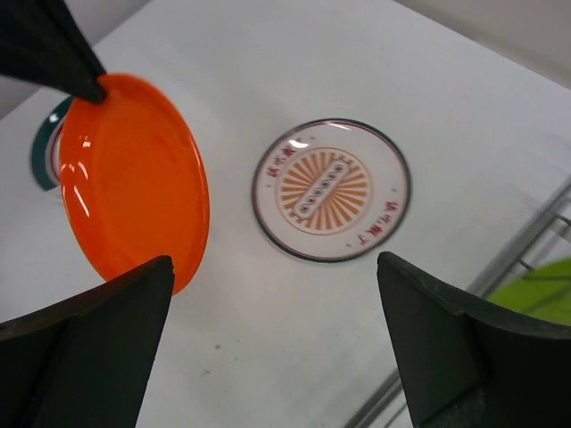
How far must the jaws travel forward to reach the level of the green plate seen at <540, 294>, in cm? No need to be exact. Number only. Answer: 5
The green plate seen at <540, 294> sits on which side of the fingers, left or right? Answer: right
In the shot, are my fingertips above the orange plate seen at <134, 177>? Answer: Nope.
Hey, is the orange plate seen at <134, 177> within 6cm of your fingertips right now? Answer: Nope.
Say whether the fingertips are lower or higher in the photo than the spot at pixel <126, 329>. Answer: Higher.
